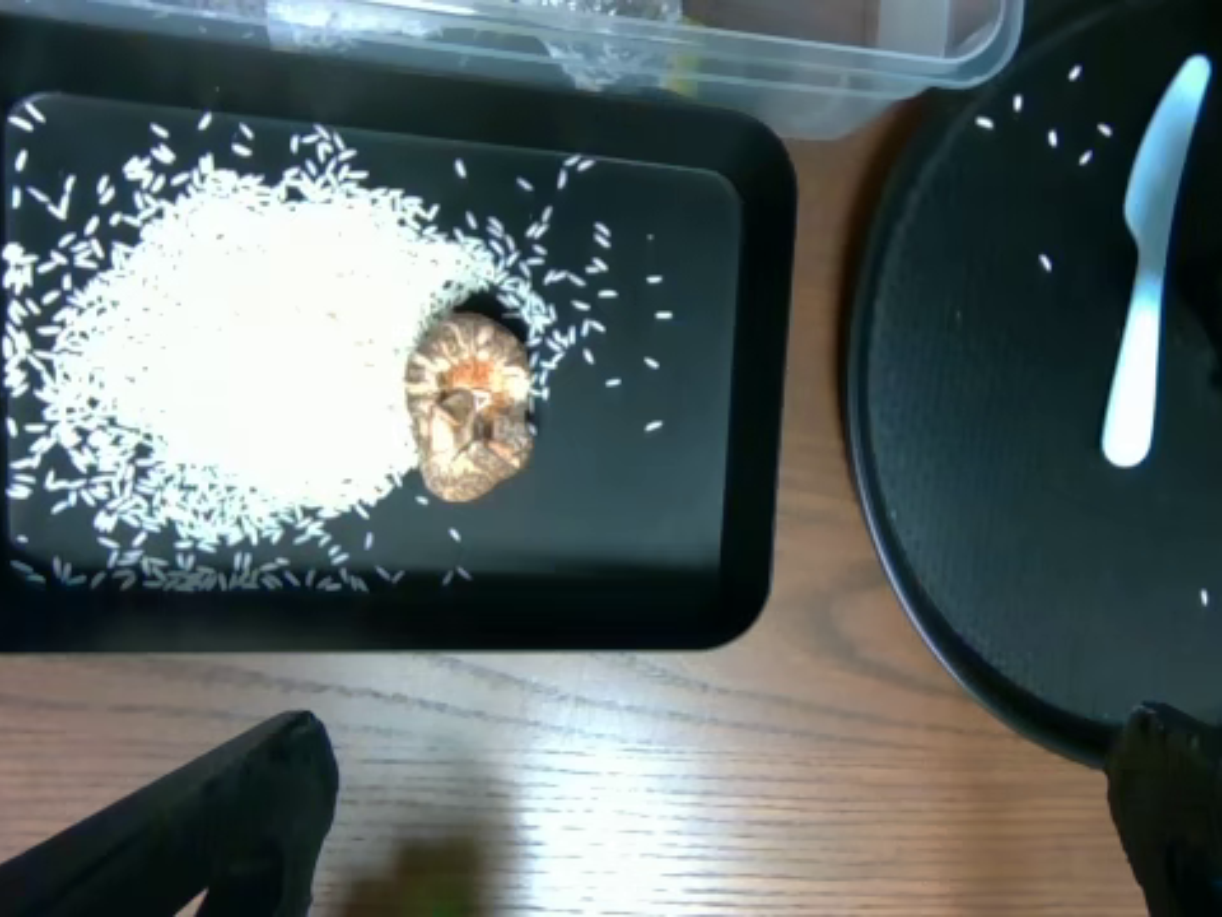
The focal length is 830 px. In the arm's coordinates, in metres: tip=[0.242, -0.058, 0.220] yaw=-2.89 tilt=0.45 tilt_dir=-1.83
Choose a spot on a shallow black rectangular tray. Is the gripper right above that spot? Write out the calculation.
Shallow black rectangular tray: pixel (625, 546)
Going straight down, the gripper lands at: (585, 505)
Offset right in the image ≈ 0.015 m
Offset up in the image ≈ -0.016 m
Image right, in the arm's axes = (cos(yaw), sin(yaw)) = (cos(-2.89), sin(-2.89)) = (-0.969, -0.249)
Image up, in the arm's axes = (-sin(yaw), cos(yaw)) = (0.249, -0.969)
Move = offset right * image right + offset up * image up = 0.015 * (-0.969, -0.249) + (-0.016) * (0.249, -0.969) = (-0.019, 0.012) m
Goal = tip + move = (0.242, -0.058) + (-0.019, 0.012) = (0.223, -0.046) m
Distance to move = sqrt((-0.019)^2 + 0.012^2) = 0.022 m
Lined up (within 0.02 m)? 0.022 >= 0.02, so no
